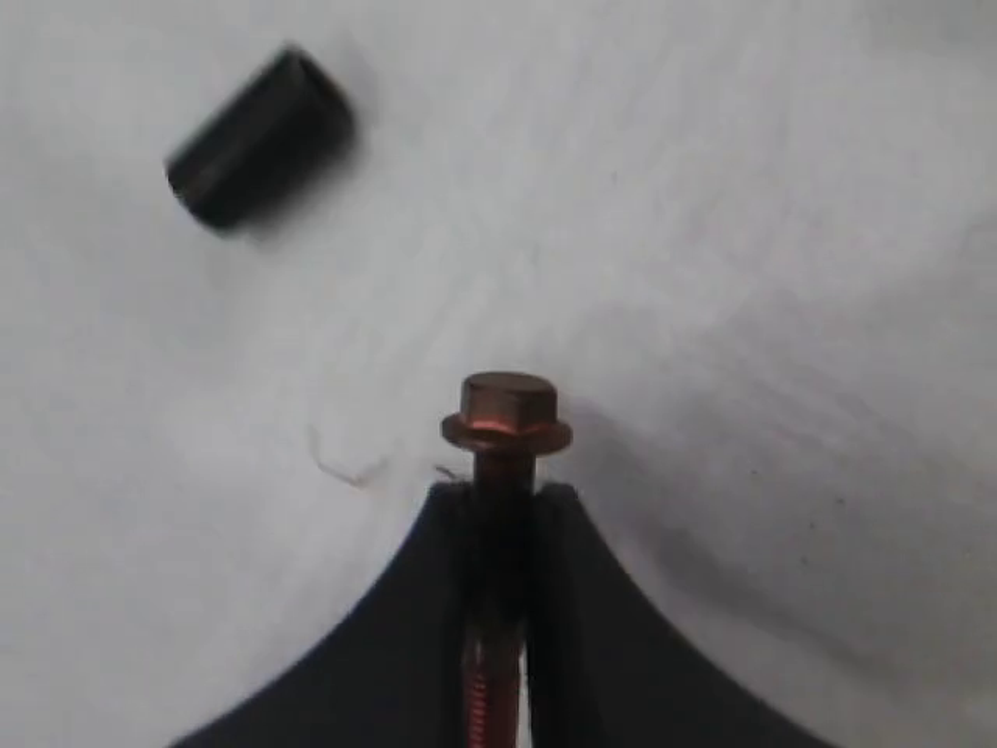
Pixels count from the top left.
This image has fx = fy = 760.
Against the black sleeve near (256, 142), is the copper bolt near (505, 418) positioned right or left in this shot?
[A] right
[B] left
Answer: A
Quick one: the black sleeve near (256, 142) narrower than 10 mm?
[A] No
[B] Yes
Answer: A
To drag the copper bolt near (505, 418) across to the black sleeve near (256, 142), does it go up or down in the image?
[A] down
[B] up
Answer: B
